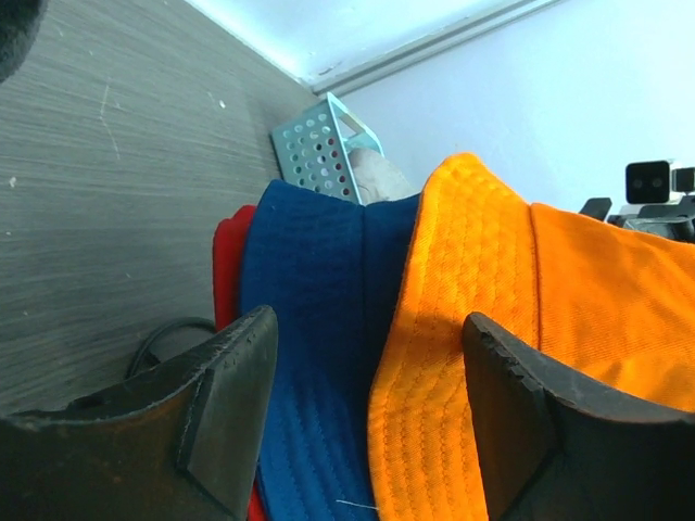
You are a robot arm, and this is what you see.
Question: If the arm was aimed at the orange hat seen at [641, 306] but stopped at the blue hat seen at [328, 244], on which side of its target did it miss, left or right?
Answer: left

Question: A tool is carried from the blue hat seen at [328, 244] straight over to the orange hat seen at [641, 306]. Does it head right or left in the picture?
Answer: right

